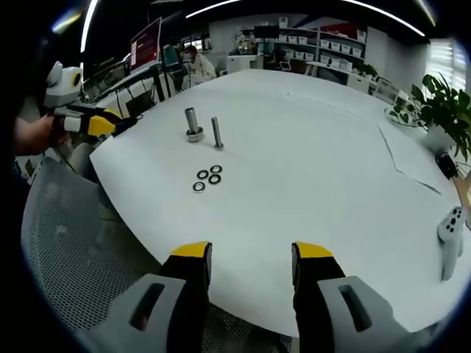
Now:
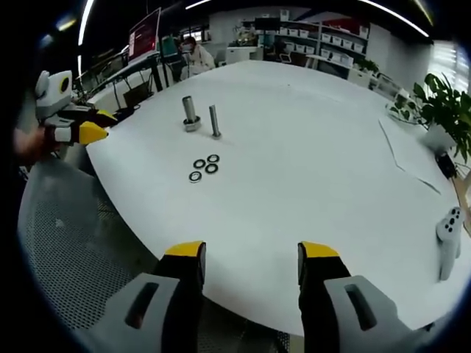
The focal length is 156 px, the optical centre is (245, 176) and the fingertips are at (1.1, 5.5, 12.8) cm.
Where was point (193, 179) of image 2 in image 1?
[196, 190]
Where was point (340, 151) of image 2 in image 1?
[340, 158]
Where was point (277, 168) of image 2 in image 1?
[277, 177]
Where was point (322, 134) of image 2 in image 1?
[322, 143]
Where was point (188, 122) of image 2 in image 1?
[190, 133]
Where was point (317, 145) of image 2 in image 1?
[317, 153]
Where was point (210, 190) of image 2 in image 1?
[212, 199]
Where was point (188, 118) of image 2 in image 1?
[191, 129]
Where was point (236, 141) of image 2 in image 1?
[238, 151]
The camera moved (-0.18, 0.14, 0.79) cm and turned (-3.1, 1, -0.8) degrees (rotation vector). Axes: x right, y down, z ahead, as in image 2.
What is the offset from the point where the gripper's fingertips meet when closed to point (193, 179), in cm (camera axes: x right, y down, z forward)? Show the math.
Same point in image 1: (196, 190)
Lens distortion: small
Corrected for the turn = (196, 190) rotated by (3.1, -1, 0.8) degrees = (193, 181)
Shift in y = 181 - 179 = 2 px, too small to triangulate
Depth by eye ≈ 20.7 cm
Right of the camera ≈ -7.2 cm
Down from the camera ≈ 0.5 cm
From the fingertips = (right, down, depth) - fingertips = (-7.2, 0.5, 20.7) - (1.1, 5.5, 12.8) = (-8.3, -5.0, 7.9) cm
Between the fingers? no
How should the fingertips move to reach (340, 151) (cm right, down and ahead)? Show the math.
Same point in image 1: (340, 158)
Lens distortion: too large to triangulate
Depth by eye ≈ 24.0 cm
Right of the camera ≈ 17.1 cm
Down from the camera ≈ -4.5 cm
From the fingertips = (right, down, depth) - fingertips = (17.1, -4.5, 24.0) - (1.1, 5.5, 12.8) = (16.0, -10.0, 11.2) cm
Between the fingers? no
